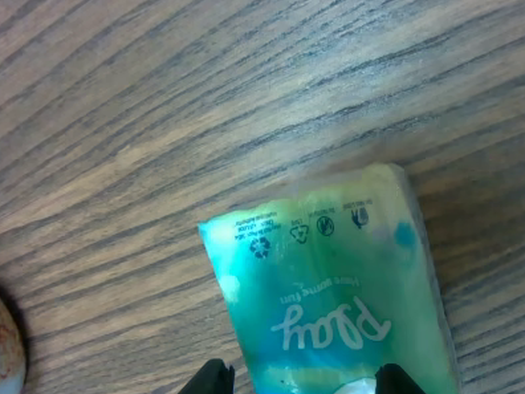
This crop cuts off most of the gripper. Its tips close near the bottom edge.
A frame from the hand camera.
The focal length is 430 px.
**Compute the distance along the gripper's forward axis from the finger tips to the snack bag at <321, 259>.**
0.007 m

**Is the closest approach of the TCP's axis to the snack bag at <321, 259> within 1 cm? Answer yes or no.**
no

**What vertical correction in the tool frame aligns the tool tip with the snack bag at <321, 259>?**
up: 0.027 m

